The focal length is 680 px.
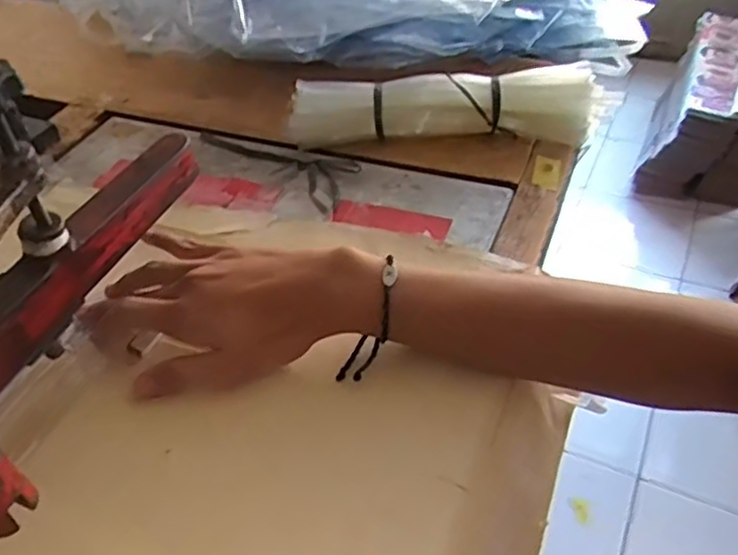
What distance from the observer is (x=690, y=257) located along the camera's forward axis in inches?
83.56

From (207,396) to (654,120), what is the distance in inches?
81.61

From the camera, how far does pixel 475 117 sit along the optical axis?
0.57 meters

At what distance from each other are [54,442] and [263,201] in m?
0.24

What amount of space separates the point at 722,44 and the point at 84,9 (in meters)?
2.32

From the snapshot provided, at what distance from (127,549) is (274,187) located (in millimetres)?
309

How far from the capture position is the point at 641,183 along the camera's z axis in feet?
6.90

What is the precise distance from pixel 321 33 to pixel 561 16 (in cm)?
29.1

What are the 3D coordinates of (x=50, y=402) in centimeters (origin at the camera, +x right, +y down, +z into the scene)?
(-20.0, 7.9, 41.5)

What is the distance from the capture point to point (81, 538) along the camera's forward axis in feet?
1.11

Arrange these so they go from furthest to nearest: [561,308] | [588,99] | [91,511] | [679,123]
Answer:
[679,123]
[588,99]
[561,308]
[91,511]

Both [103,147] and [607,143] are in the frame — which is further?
[607,143]

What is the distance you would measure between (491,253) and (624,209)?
1.78 metres

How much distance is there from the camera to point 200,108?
67.9cm

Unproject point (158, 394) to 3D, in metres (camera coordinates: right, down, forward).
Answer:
(-0.125, 0.070, 0.395)

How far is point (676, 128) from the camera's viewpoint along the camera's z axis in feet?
6.62

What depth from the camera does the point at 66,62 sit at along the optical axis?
76.0 centimetres

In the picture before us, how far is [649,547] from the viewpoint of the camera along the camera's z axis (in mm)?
1256

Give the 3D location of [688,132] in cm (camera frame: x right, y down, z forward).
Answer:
(92.5, -42.1, 201.5)

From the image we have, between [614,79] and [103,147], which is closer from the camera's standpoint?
[103,147]

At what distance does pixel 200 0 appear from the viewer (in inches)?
25.48

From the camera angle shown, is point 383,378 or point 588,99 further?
point 588,99

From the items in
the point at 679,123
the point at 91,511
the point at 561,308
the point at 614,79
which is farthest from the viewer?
the point at 679,123
